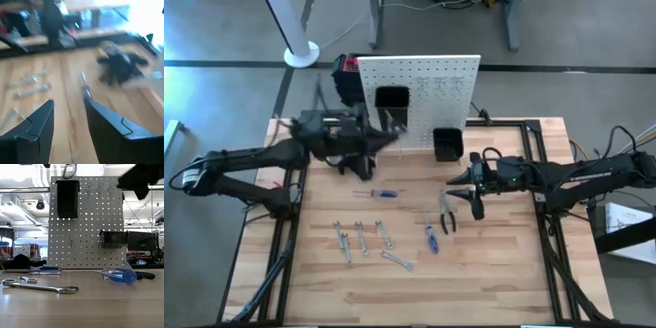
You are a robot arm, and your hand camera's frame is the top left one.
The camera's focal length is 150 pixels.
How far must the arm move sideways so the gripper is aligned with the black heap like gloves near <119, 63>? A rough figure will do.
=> Right: 18cm.
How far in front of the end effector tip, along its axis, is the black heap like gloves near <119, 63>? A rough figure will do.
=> 38cm.
